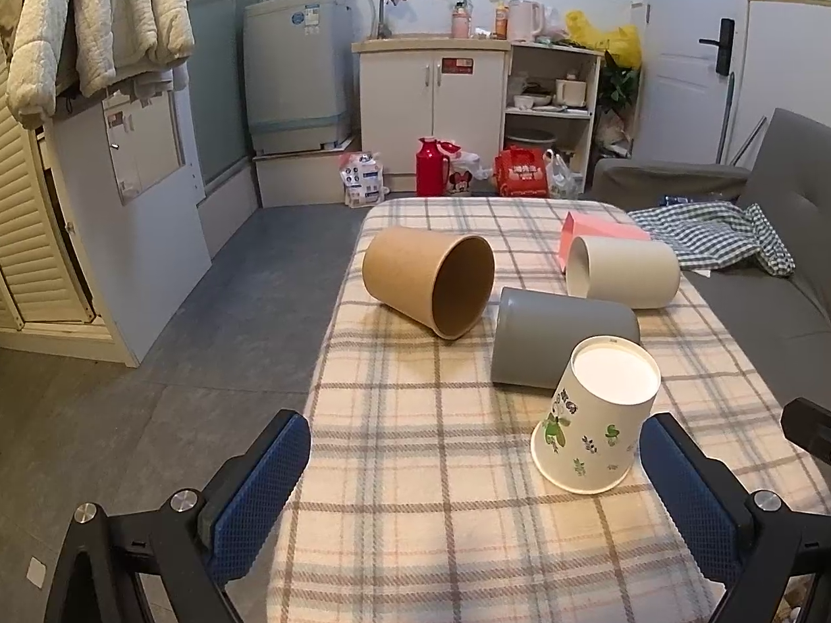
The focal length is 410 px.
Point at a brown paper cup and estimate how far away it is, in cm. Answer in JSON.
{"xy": [431, 275], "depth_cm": 29.6}
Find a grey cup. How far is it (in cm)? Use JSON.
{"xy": [541, 329], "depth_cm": 26.1}
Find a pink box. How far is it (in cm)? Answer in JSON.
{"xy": [578, 225], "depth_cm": 40.6}
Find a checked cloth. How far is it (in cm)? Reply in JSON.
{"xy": [431, 564], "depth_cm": 18.7}
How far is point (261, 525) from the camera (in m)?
0.072
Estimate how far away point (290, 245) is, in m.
1.556
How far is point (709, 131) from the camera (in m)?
1.386
